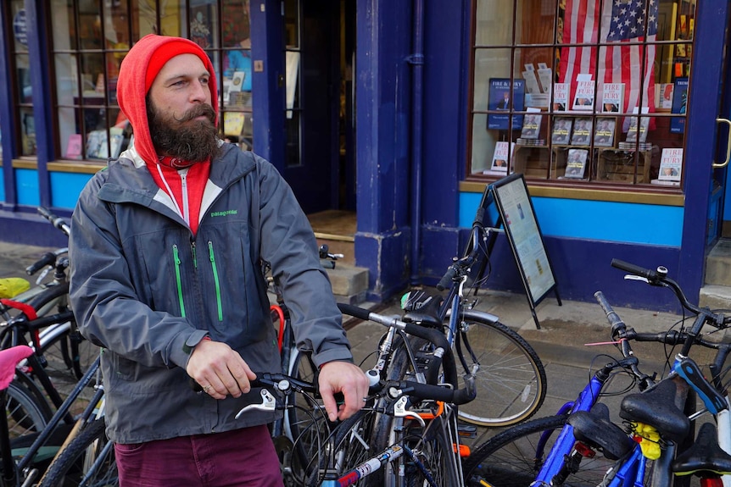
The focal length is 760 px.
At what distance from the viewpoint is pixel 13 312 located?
6348 millimetres

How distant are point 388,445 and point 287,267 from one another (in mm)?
1068

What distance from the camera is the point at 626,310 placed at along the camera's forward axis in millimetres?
6133

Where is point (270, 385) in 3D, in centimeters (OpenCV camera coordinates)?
(-25, 38, 204)

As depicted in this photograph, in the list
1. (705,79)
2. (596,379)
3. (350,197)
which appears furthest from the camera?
(350,197)

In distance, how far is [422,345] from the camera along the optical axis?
11.6ft

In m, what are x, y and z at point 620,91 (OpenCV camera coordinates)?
(2.06, -1.23, 6.16)

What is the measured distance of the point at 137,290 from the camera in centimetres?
214

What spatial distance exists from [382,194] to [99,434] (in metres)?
3.87

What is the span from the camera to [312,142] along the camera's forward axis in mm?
8117

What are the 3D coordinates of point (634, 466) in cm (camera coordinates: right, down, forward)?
(87, 72, 245)

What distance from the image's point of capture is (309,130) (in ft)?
26.4

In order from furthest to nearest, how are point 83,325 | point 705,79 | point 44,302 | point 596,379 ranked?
point 705,79 → point 44,302 → point 596,379 → point 83,325

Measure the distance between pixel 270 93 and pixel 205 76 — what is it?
4.89 m

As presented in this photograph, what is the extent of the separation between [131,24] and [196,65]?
6446mm

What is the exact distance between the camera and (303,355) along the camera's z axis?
3.84 metres

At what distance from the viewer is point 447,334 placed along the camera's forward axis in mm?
3953

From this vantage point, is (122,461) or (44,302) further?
(44,302)

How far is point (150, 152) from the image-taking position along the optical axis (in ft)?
7.23

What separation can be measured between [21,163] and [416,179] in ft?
16.5

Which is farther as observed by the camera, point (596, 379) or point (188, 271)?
point (596, 379)

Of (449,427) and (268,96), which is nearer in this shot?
(449,427)

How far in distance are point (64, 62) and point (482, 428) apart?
6684mm
